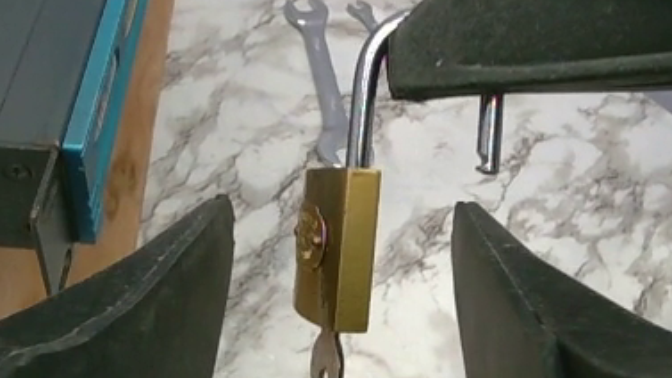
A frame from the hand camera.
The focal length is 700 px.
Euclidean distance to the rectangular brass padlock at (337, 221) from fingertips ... 0.7 inches
